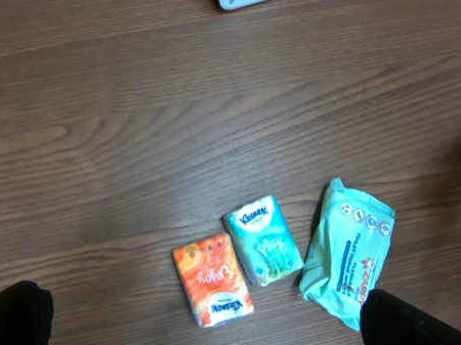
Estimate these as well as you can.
1. Is 0.15 meters more than the distance from the fingertips to the orange tissue pack near column 206, row 260? Reply YES or NO.
NO
2. Estimate how much forward motion is left before the fingertips draw level with the teal tissue pack near column 256, row 224. [m]
0.185 meters
3. Is the teal tissue pack near column 256, row 224 left or right of the gripper, and by how much? [m]
right by 0.047 meters
4. How far are you from the teal wipes pack near column 349, row 245? Measure from the fingertips. [m]
0.259 meters
